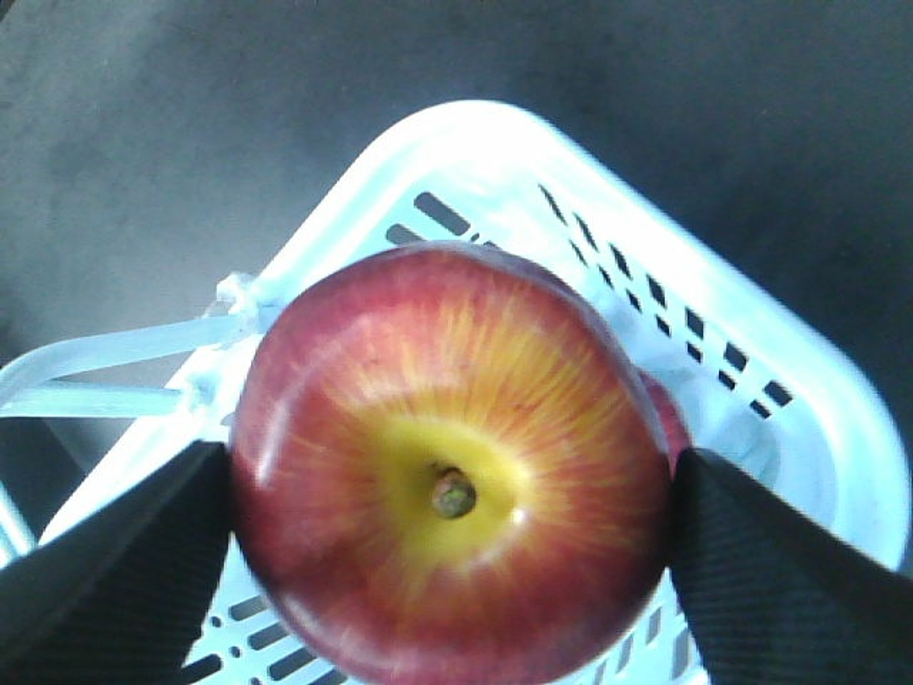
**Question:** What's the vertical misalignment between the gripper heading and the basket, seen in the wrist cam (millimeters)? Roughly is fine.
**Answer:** Go 31 millimetres up.

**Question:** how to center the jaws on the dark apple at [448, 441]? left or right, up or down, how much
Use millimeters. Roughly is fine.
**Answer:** It needs 2 millimetres to the left and 14 millimetres up.

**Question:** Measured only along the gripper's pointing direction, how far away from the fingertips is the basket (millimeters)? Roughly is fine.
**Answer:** I'd say 147 millimetres.

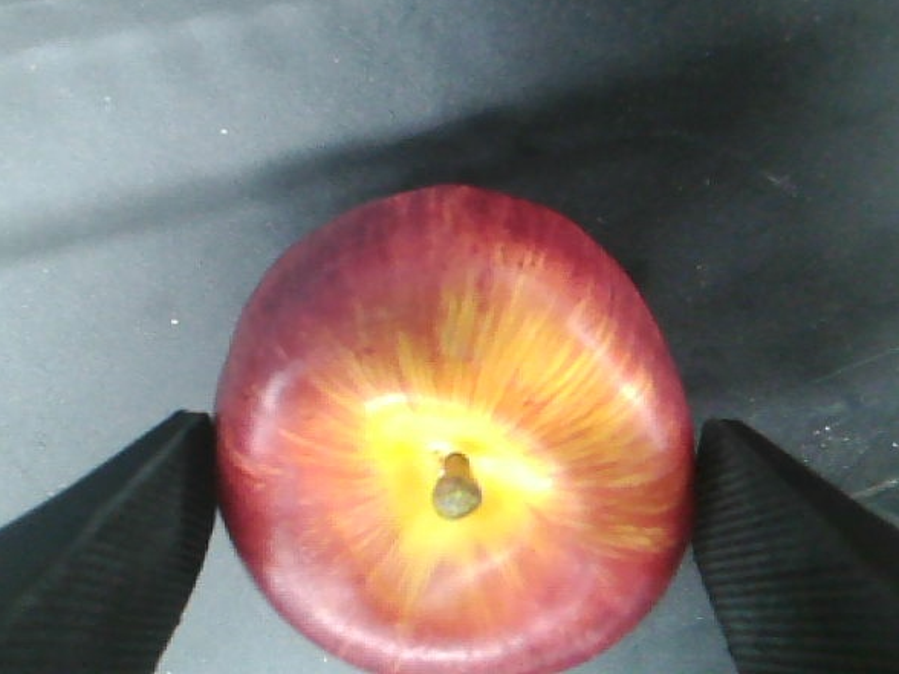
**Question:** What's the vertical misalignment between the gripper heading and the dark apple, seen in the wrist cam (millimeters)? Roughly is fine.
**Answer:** Go 15 millimetres up.

